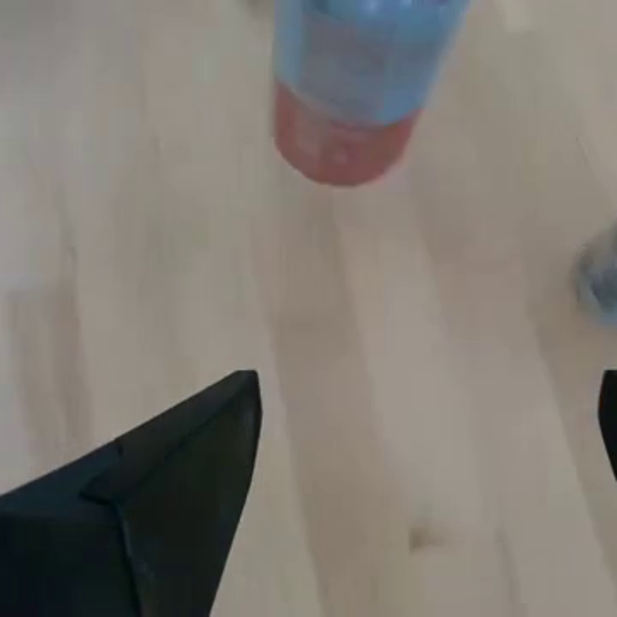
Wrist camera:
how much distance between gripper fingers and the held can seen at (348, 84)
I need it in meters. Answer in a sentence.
The gap between the jaw tips and the held can seen at (348, 84) is about 0.131 m.
